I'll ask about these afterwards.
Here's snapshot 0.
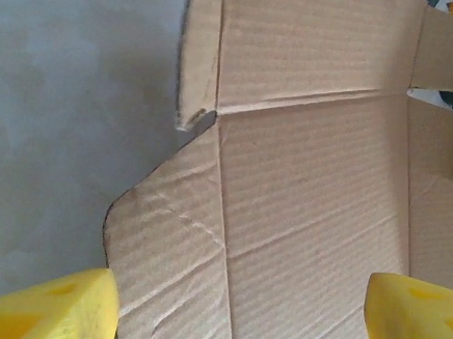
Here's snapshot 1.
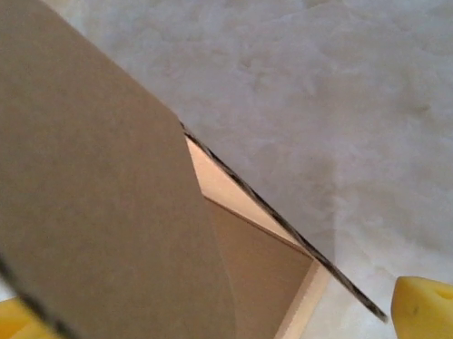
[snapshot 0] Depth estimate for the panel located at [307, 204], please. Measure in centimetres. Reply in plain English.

The panel located at [307, 204] appears at a camera distance of 16.7 cm.

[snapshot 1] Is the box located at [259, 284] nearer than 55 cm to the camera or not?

Yes.

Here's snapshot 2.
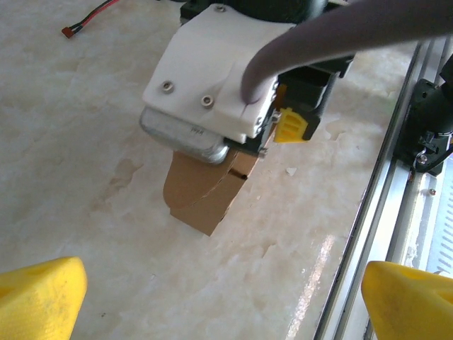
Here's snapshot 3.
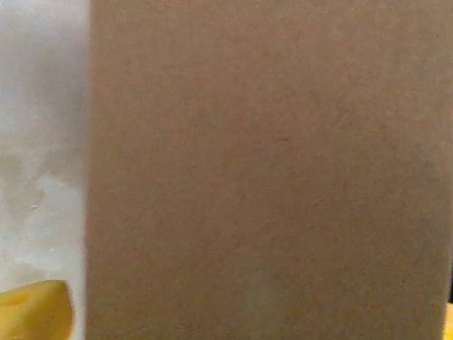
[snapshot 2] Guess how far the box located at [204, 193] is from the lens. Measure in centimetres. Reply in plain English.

The distance from the camera to the box located at [204, 193] comes out to 18.7 cm.

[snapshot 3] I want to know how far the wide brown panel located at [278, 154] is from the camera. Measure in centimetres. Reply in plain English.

Looking through the camera, the wide brown panel located at [278, 154] is about 5.4 cm away.

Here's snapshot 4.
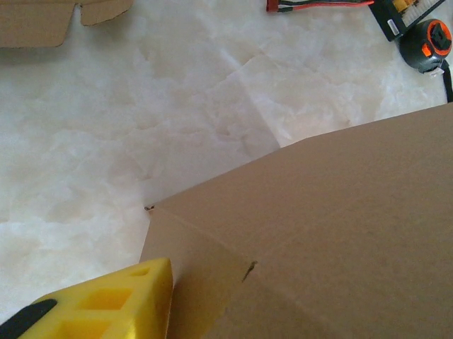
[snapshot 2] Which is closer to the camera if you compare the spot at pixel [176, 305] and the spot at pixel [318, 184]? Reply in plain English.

Comparing how far the spot at pixel [176, 305] and the spot at pixel [318, 184] are from the camera, the nearer is the spot at pixel [176, 305].

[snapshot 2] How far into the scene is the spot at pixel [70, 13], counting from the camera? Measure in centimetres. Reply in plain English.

The image puts the spot at pixel [70, 13] at a depth of 45.3 cm.

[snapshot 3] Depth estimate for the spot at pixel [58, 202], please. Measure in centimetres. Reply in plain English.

The camera is separated from the spot at pixel [58, 202] by 12.9 cm.

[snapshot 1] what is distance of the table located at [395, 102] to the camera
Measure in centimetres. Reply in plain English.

The table located at [395, 102] appears at a camera distance of 25.3 cm.

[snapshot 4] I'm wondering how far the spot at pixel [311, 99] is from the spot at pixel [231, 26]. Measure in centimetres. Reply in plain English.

Measured point to point, the spot at pixel [231, 26] and the spot at pixel [311, 99] are 11.6 cm apart.

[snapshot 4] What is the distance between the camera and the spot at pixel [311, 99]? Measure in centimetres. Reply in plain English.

The distance between the lens and the spot at pixel [311, 99] is 31.0 cm.

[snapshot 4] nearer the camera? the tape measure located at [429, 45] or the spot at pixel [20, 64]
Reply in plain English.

Looking at the tape measure located at [429, 45] and the spot at pixel [20, 64], what sits nearer the lens is the spot at pixel [20, 64].

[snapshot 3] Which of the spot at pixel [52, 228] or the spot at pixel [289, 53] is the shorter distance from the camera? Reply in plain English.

Between the spot at pixel [52, 228] and the spot at pixel [289, 53], the one closer to the camera is the spot at pixel [289, 53].

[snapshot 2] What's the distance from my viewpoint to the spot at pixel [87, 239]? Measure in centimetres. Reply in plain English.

Measured from the camera, the spot at pixel [87, 239] is 29.7 cm away.

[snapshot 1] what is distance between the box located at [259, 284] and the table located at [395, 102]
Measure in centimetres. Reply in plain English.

A string stretched from the box located at [259, 284] to the table located at [395, 102] would measure 16.5 cm.

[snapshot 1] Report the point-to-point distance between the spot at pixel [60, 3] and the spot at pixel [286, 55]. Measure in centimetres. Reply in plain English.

Going straight from the spot at pixel [60, 3] to the spot at pixel [286, 55] covers 36.1 cm.

